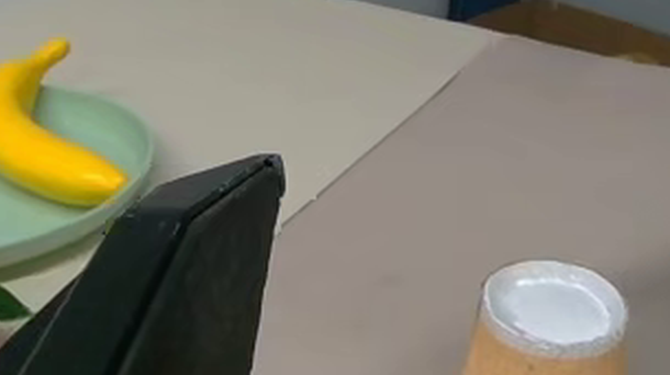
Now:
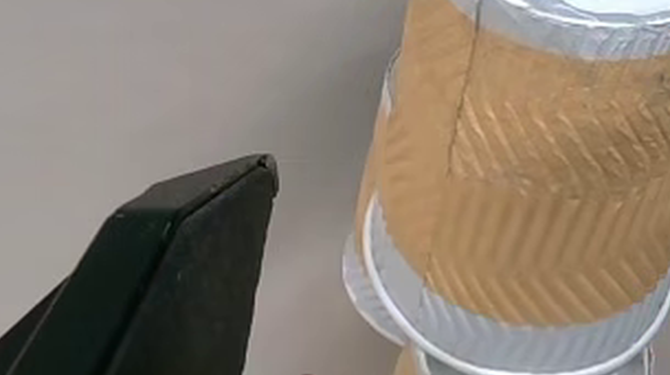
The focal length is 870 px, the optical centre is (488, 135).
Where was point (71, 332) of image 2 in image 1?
on the gripper
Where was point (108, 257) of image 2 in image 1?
on the gripper
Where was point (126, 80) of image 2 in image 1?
out of view
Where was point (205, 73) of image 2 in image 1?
out of view
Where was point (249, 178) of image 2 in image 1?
on the gripper
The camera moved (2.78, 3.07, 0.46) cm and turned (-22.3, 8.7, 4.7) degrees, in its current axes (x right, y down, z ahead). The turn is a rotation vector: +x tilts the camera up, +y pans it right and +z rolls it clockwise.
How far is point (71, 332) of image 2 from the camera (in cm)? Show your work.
Match in image 1: it moves with the camera, so can't triangulate
Depth ≈ 6.4 cm
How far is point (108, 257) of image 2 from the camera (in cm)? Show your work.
Match in image 1: it moves with the camera, so can't triangulate
Depth ≈ 7.2 cm
